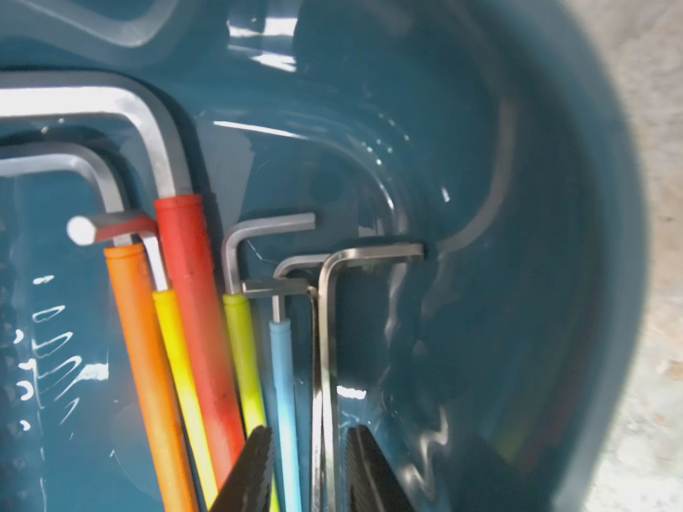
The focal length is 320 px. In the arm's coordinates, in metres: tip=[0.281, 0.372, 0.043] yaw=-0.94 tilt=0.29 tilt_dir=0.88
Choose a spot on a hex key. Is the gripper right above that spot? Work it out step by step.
Hex key: at (12, 93)
Where the gripper would land: (318, 387)
Gap right in the picture ~ -0.079 m
Gap up in the picture ~ 0.090 m
Picture right, in the arm's axes = (cos(yaw), sin(yaw)) = (cos(-0.94), sin(-0.94)) = (0.590, -0.808)
Picture up, in the arm's axes = (-sin(yaw), cos(yaw)) = (0.808, 0.590)
Move = gap right * picture right + gap up * picture up = -0.079 * (0.590, -0.808) + 0.090 * (0.808, 0.590) = (0.026, 0.117) m
Goal = tip + move = (0.281, 0.372) + (0.026, 0.117) = (0.307, 0.489) m
Length of the move = sqrt(0.026**2 + 0.117**2) = 0.120 m
Lined up (within 0.02 m)? 0.120 >= 0.02, so no
